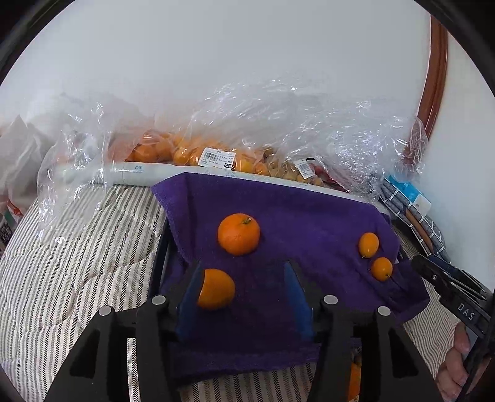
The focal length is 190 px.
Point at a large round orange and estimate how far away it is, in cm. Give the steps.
Position in the image: (239, 229)
Opposite edges: (217, 234), (259, 234)
Size in pixels = 259 - 217 = 42 px
Real size ≈ 4.1 cm
Depth = focal length * real size / size in pixels = 190 * 4.1 / 42 = 18.5 cm
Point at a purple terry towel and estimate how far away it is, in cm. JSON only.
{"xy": [317, 229], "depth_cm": 24.7}
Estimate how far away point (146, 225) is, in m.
0.200
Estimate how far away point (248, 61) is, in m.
0.280
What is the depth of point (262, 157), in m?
0.327
